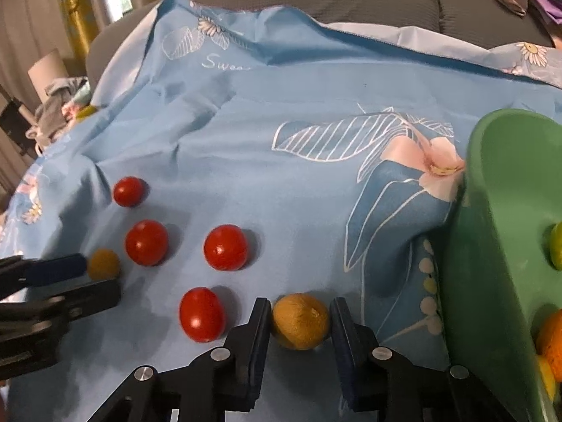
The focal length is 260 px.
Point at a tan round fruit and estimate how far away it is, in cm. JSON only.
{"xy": [301, 327], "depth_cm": 10.4}
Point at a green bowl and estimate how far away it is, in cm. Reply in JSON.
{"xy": [509, 191], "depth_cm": 13.1}
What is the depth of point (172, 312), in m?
0.138
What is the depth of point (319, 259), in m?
0.148
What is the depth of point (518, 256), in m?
0.127
